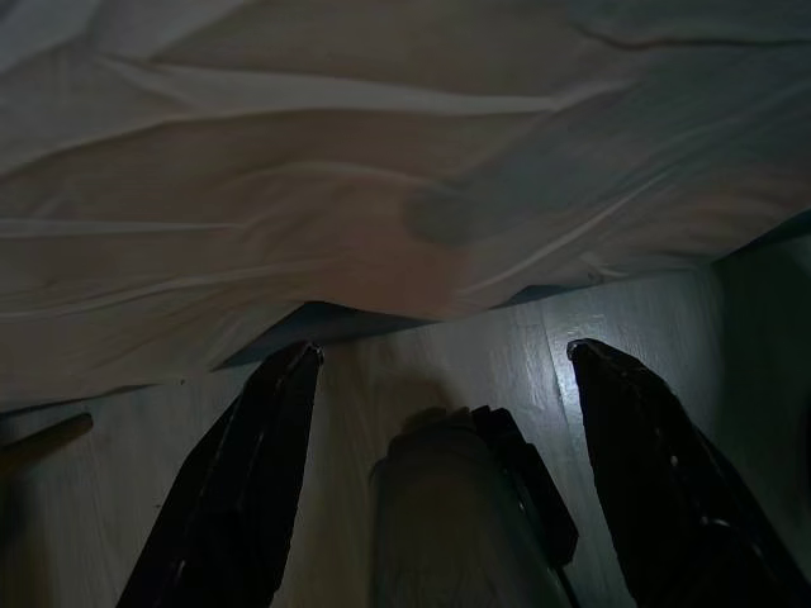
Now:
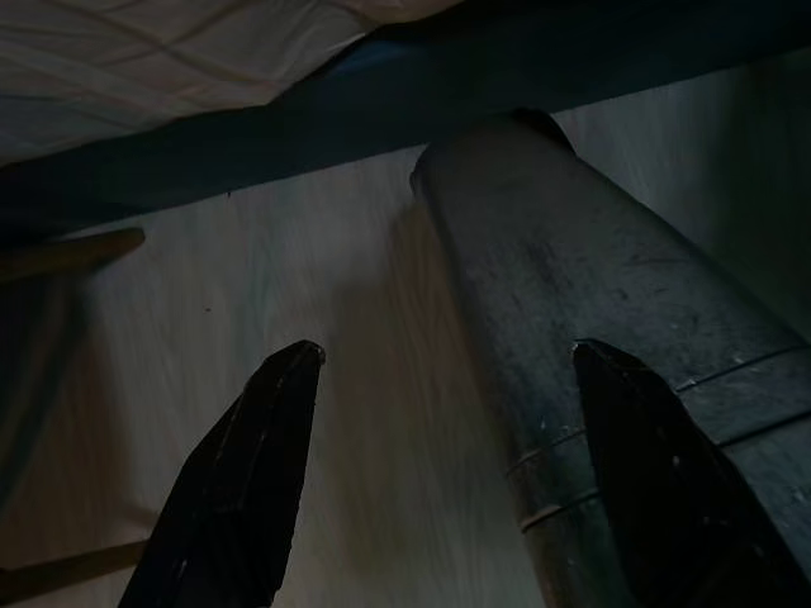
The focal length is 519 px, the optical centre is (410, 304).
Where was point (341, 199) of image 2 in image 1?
hidden
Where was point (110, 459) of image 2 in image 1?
out of view
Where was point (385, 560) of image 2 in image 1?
out of view
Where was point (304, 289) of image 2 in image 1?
hidden
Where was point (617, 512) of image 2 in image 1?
on the gripper
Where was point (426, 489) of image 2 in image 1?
out of view
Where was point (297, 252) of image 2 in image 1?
hidden
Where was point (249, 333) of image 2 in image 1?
hidden
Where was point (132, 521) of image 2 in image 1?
out of view
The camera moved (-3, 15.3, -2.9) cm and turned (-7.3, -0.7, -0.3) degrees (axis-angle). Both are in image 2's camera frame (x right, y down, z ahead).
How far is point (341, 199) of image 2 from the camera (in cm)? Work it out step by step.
Match in image 1: hidden, so can't triangulate
Depth by eye ≈ 53.0 cm
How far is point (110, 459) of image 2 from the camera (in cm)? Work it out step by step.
Match in image 1: out of view, so can't triangulate
Depth by eye ≈ 57.1 cm
